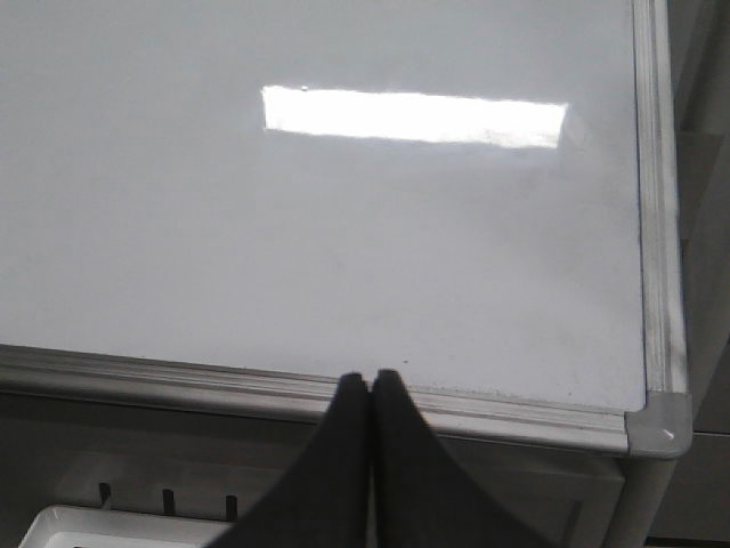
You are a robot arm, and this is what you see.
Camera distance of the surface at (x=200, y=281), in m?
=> 0.282m
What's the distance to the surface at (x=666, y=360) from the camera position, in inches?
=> 10.6in
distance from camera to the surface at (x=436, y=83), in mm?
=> 314mm
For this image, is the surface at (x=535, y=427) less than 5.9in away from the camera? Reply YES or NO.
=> NO
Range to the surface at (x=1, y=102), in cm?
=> 30.5cm
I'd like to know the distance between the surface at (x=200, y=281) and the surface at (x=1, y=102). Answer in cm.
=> 15.1cm
